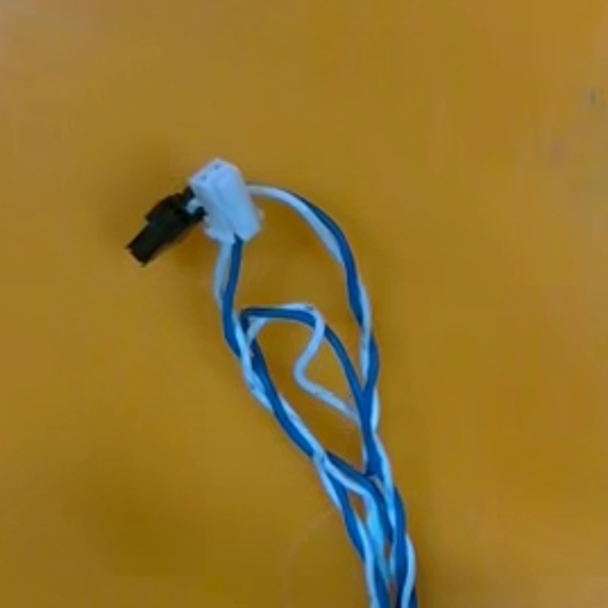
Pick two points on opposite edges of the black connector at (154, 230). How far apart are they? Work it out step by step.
Real span ≈ 1.0 cm
Endpoints: (129, 251), (196, 198)
Span in pixels = √((196 − 129)² + (251 − 198)²) = 85 px
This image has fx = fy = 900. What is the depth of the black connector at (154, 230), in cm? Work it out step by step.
Depth = focal length × real span ÷ span in pixels = 900 × 1.0 ÷ 85 = 10.6 cm
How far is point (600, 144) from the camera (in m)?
0.114
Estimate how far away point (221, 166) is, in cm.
10.1
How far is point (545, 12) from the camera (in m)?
0.111
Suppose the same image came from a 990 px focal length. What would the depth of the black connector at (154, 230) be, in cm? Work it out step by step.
Depth = focal length × real span ÷ span in pixels = 990 × 1.0 ÷ 85 = 11.6 cm
